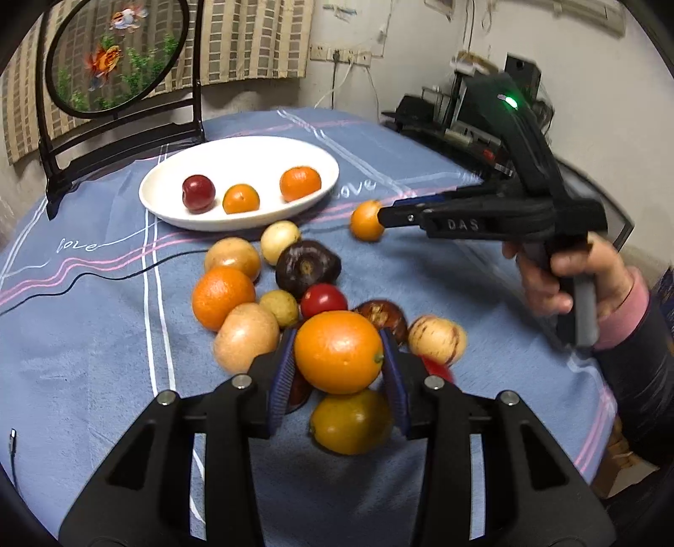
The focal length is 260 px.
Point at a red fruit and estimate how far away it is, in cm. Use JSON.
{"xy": [321, 297], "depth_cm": 16.7}
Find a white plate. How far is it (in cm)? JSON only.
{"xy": [256, 162], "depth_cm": 35.7}
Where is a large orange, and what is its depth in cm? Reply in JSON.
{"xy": [338, 346], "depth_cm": 9.8}
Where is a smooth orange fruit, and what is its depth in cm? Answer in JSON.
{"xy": [223, 287], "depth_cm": 14.8}
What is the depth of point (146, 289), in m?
0.179
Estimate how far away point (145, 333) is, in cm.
14.2
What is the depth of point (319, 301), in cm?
16.5
